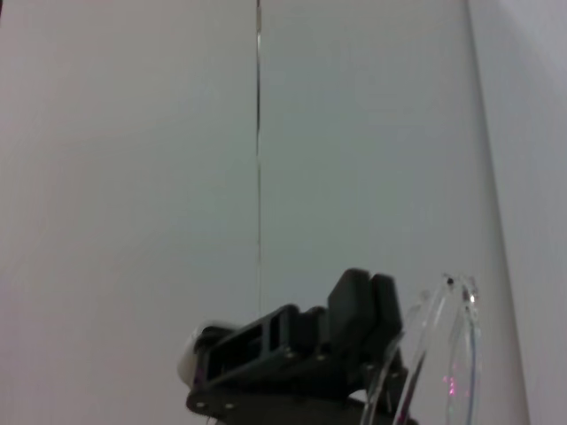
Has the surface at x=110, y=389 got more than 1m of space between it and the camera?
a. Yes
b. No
b
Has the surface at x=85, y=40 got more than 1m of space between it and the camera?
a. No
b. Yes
a
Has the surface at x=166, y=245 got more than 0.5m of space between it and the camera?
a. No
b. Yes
b
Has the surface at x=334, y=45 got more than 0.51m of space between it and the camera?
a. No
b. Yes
b
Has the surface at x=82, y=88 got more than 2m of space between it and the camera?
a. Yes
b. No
b
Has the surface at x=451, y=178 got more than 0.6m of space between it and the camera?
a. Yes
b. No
a
